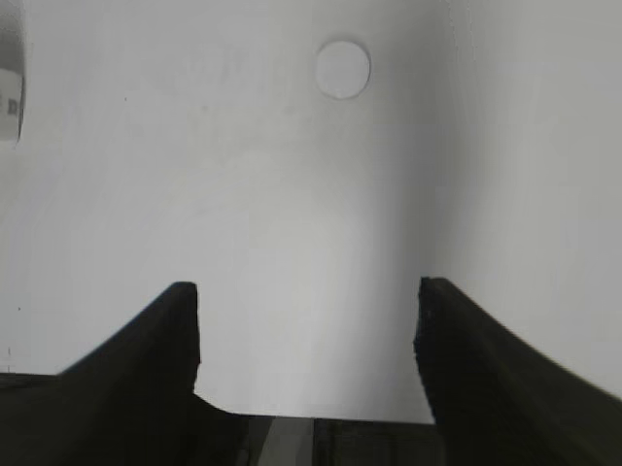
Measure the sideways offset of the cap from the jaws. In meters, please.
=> right: 0.029
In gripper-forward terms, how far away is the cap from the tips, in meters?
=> 0.248
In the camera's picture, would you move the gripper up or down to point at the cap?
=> up
